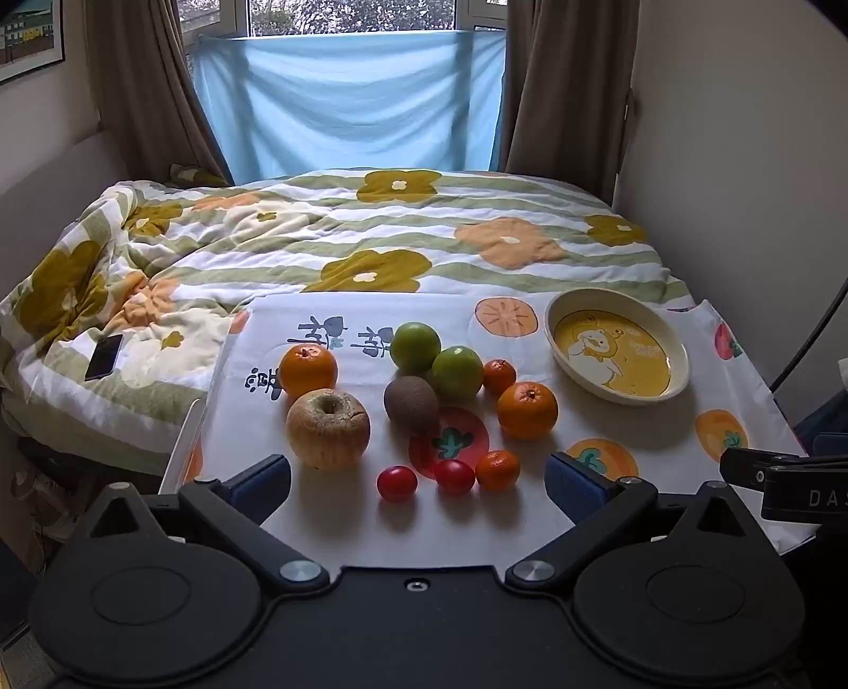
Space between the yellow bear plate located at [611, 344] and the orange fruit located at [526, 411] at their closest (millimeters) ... 48mm
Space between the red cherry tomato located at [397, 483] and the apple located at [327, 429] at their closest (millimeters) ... 21mm
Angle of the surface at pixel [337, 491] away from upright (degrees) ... 90 degrees
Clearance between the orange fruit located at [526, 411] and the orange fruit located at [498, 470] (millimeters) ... 27mm
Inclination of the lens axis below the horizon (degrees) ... 44 degrees
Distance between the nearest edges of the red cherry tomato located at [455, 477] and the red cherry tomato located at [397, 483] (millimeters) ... 17mm
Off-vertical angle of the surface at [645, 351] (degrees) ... 86 degrees
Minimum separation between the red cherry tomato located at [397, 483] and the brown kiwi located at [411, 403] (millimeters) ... 42mm
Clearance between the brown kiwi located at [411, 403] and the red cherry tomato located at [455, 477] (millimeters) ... 34mm
